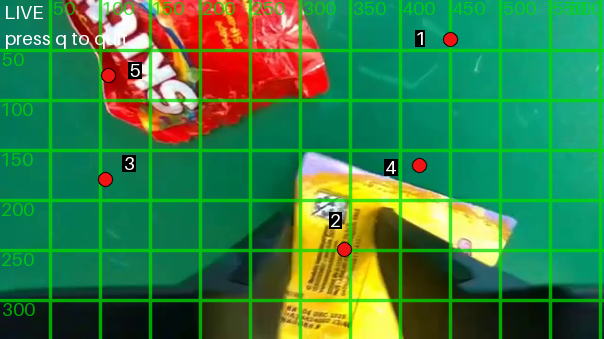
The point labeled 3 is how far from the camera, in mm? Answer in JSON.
{"answer_mm": 107}
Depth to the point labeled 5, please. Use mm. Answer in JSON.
{"answer_mm": 87}
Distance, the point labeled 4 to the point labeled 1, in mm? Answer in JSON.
{"answer_mm": 39}
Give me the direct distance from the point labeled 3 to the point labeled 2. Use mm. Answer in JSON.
{"answer_mm": 87}
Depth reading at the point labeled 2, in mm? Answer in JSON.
{"answer_mm": 102}
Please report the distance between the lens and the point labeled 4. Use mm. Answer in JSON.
{"answer_mm": 101}
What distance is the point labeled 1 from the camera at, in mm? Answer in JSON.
{"answer_mm": 91}
